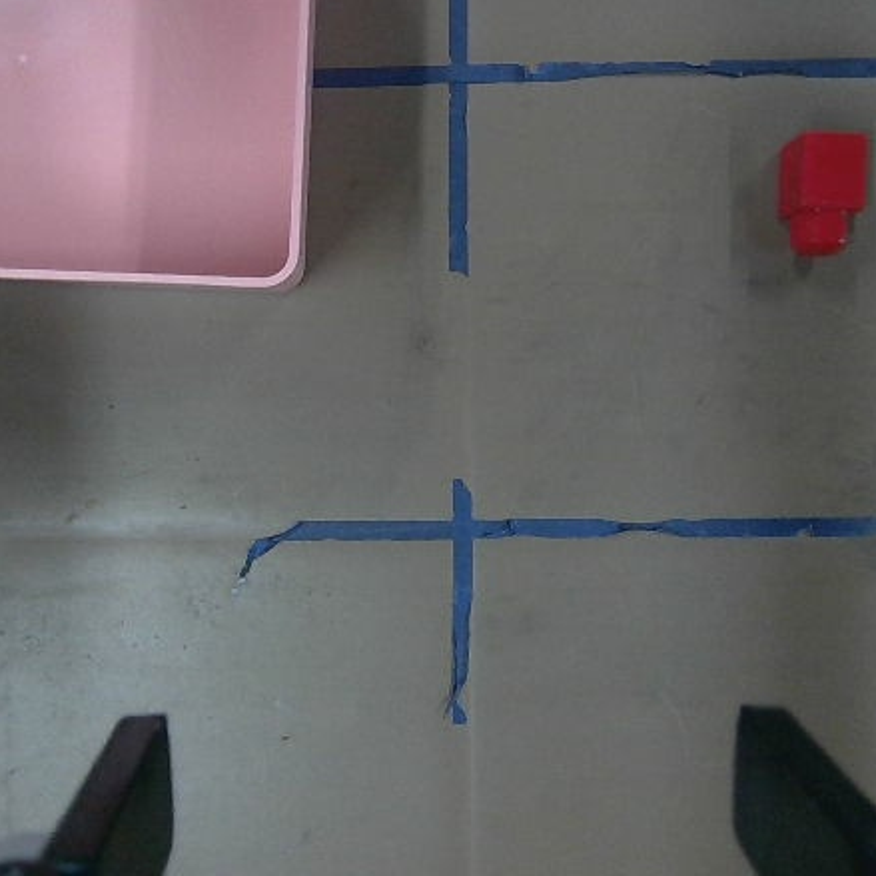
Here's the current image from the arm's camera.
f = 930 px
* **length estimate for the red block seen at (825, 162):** 5.9 cm
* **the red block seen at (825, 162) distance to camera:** 45.1 cm
